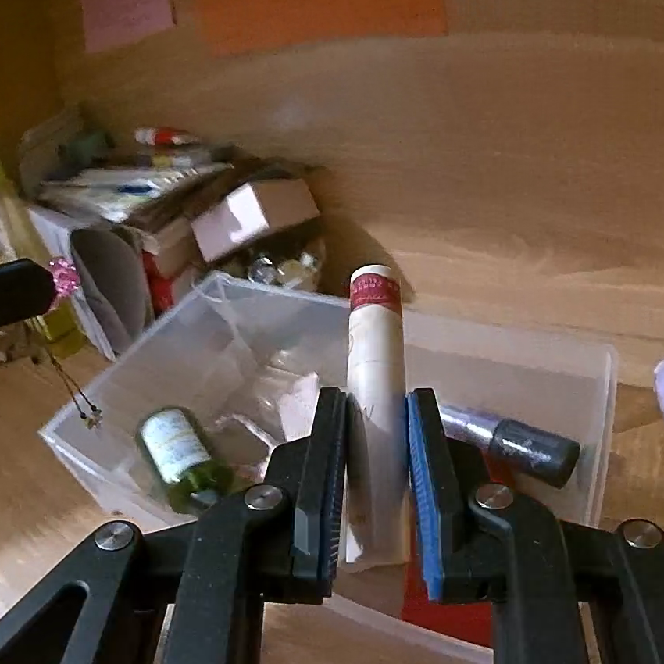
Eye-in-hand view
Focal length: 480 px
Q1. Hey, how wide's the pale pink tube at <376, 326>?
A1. Approximately 1.3 centimetres.

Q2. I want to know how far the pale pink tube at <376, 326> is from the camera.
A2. Approximately 13.0 centimetres.

